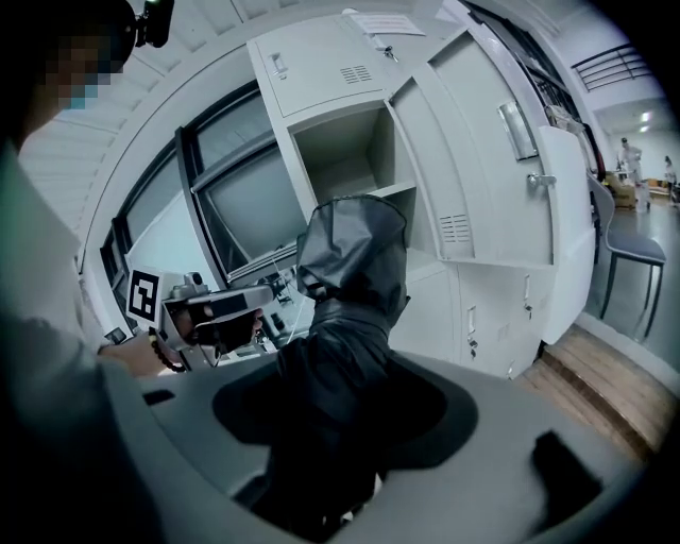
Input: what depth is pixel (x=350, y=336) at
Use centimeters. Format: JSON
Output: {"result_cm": 9.4}
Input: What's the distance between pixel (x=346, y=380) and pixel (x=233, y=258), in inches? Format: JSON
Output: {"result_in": 57.6}
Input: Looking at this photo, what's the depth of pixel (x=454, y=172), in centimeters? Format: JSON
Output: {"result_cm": 24.3}
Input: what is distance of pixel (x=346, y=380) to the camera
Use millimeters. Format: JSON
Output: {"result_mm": 82}
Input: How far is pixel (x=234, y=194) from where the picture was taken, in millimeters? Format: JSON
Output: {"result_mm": 1064}
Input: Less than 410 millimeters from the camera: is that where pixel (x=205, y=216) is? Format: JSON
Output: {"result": false}
